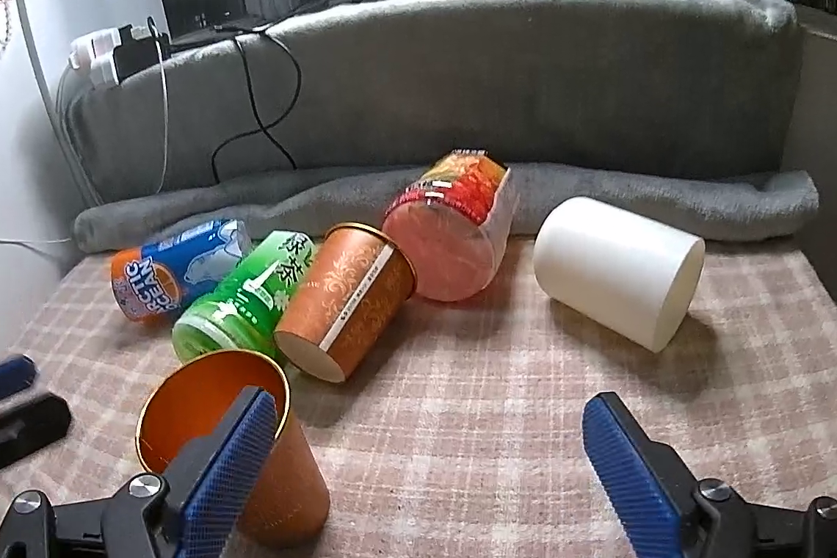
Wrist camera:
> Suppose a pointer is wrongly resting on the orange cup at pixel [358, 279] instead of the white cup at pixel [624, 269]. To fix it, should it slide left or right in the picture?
right
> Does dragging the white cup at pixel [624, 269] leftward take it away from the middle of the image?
no
